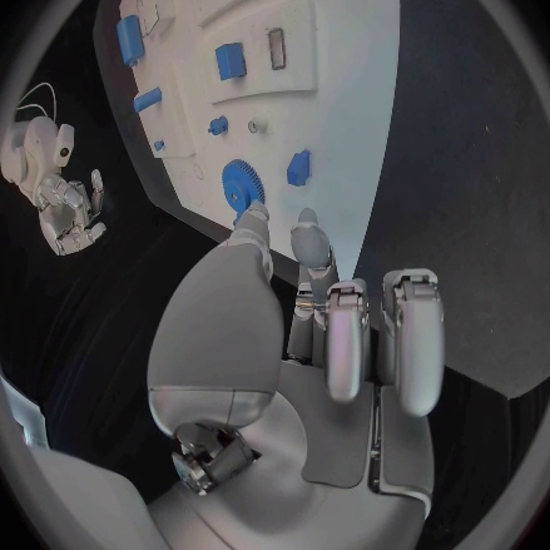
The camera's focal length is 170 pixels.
**Which has the lower depth value, the spot at pixel (153,303) or the gear at (243,189)? Write "unknown" for anything that's not in the picture.**
the gear at (243,189)

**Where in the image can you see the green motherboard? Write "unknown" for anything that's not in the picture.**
unknown

**What's the camera's distance to the spot at pixel (166,123)?**
0.186 m

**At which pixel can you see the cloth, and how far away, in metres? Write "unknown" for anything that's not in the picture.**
unknown

